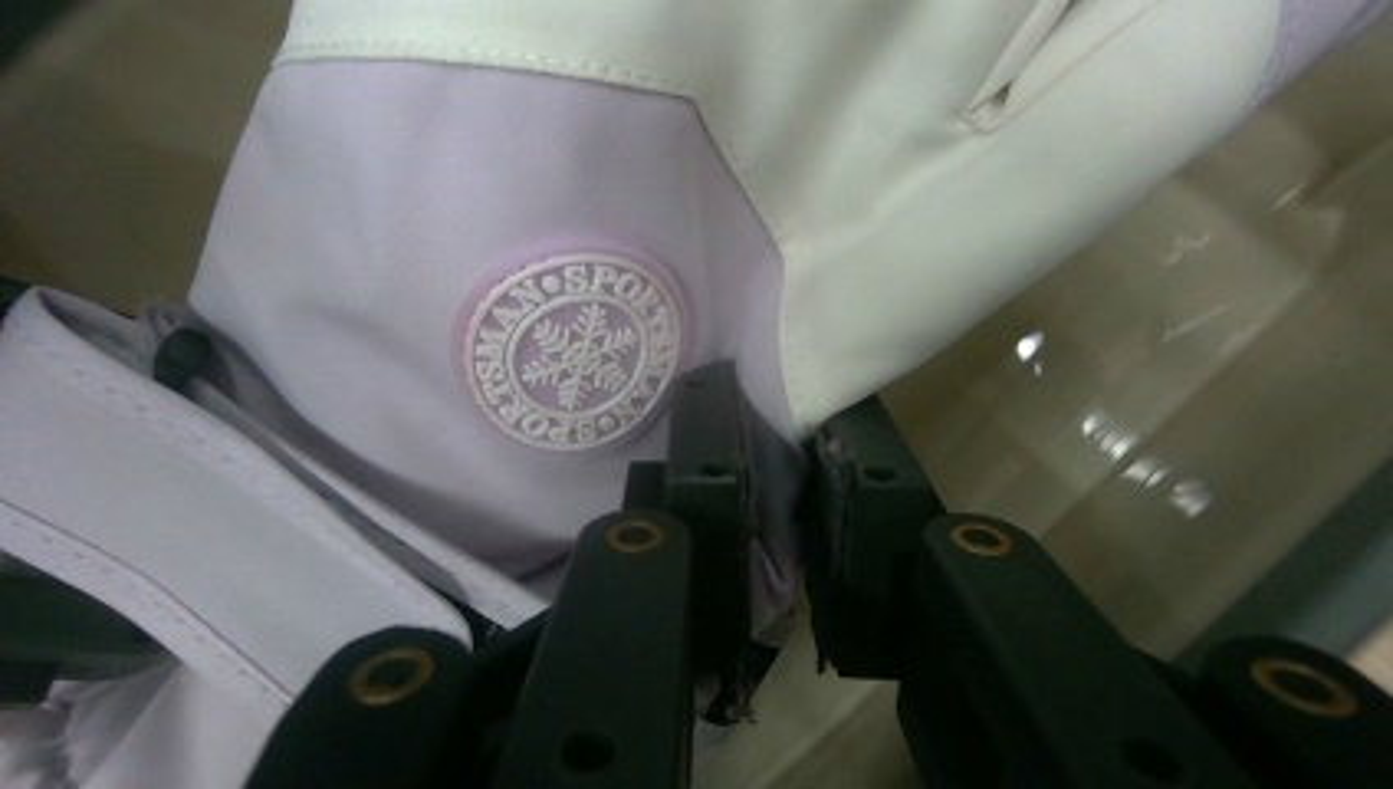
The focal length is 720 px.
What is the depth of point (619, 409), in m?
0.09
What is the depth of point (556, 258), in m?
0.08
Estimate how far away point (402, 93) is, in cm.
7.6
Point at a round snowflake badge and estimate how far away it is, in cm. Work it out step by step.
Position in the image: (570, 353)
Endpoints: (461, 351), (681, 351)
Size in pixels = 681 - 461 = 220 px
Physical size: about 2.6 cm
Depth = focal length * physical size / size in pixels = 720 * 2.6 / 220 = 8.5 cm
